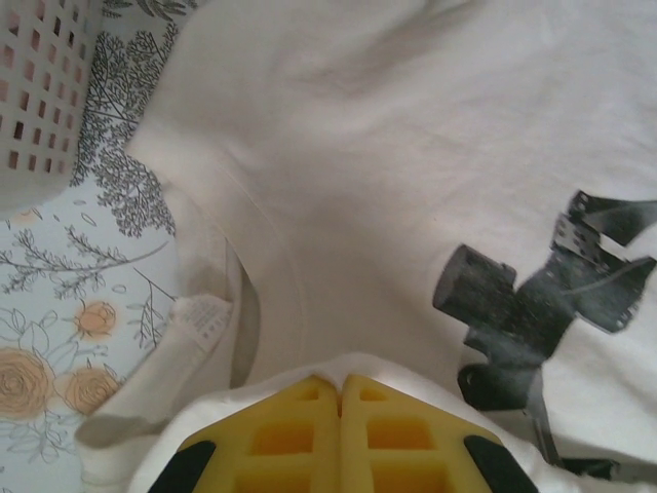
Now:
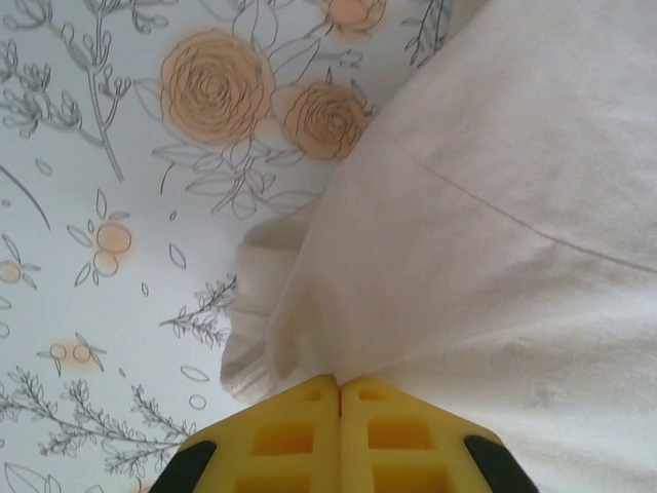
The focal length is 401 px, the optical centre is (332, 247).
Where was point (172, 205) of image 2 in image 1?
out of view
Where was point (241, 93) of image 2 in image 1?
[33, 384]
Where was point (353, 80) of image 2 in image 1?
[105, 363]
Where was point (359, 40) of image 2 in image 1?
[103, 338]
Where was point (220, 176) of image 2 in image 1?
[29, 438]
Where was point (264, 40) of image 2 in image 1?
[41, 348]
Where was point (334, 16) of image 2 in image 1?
[83, 326]
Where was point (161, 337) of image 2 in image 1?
out of view
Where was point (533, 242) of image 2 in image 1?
hidden
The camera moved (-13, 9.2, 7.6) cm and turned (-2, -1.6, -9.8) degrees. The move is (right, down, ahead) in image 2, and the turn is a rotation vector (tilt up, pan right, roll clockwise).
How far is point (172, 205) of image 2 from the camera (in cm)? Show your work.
Same point in image 1: out of view, so can't triangulate
Estimated depth ≈ 14.5 cm
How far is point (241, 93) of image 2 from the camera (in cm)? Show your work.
Same point in image 1: (33, 384)
Lens distortion: small
With the camera's turn undone = (33, 384) rotated by (2, 1.6, 9.8) degrees = (36, 316)
Shift in y = 316 - 93 = 223 px
Pixels from centre = 316 - 247 = 69 px
Depth = (focal length · move down - pixels from centre · move ahead) / shift = (401 · 9.2 - 69 · 7.6) / 223 = (3689.2 - 524.4) / 223 = 3164.8 / 223 = 14.2 cm
